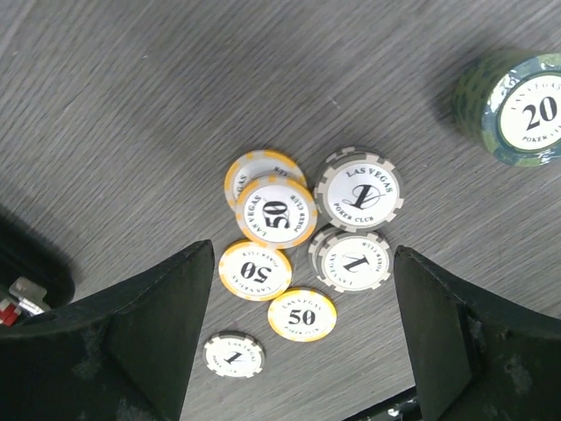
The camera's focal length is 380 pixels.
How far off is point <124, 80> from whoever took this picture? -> Around 16.9 cm.
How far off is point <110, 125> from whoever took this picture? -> Around 18.0 cm.
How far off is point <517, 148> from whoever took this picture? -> Around 13.0 cm.
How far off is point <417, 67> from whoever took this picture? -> Around 15.3 cm.
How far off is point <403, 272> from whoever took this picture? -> Around 13.3 cm.
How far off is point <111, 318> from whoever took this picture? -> Around 7.9 cm.
